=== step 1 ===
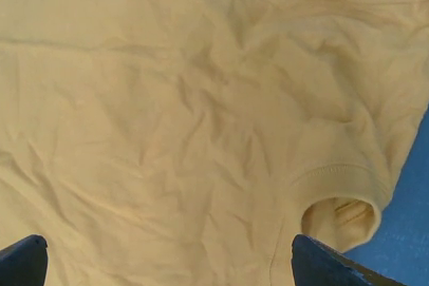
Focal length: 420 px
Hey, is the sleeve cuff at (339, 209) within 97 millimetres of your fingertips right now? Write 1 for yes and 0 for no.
0

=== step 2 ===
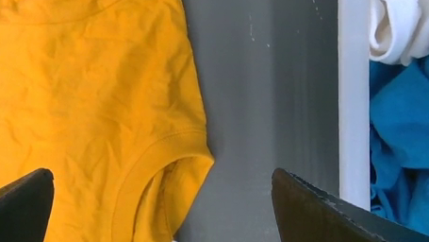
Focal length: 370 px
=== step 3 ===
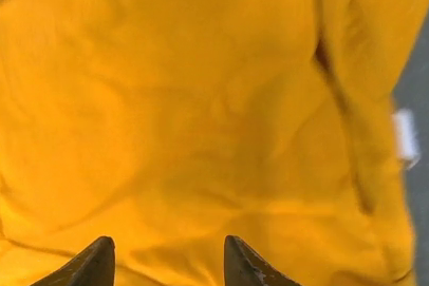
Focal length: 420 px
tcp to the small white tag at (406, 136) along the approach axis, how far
about 31 millimetres

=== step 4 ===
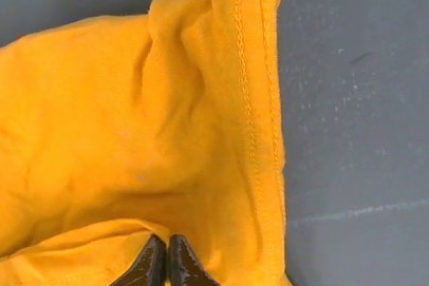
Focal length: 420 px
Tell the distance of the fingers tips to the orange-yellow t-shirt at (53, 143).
about 61 millimetres

